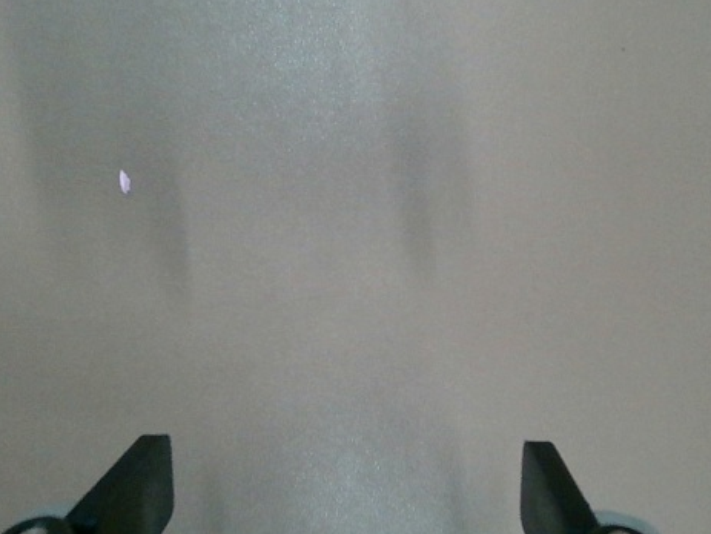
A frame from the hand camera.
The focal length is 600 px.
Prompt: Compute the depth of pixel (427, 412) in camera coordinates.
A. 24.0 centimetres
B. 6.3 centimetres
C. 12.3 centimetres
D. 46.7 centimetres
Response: A

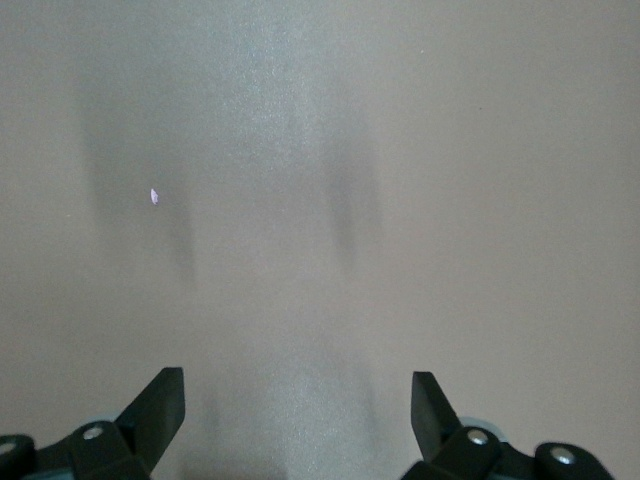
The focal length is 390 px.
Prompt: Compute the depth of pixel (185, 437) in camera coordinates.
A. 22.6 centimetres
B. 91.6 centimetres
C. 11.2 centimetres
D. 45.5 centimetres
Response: A

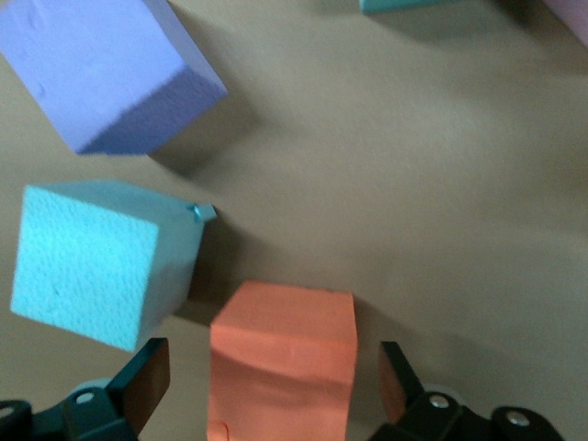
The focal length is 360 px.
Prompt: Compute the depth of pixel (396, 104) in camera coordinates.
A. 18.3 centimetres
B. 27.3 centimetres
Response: A

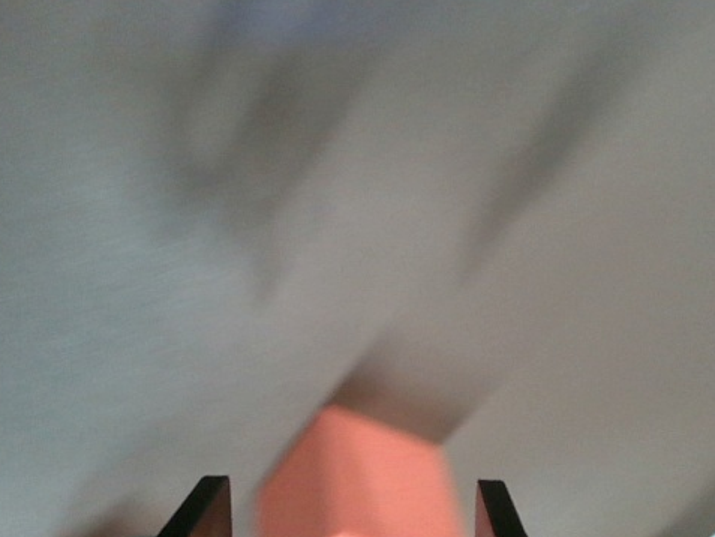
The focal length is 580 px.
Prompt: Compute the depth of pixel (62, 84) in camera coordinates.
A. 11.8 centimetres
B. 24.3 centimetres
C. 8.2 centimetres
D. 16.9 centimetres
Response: D

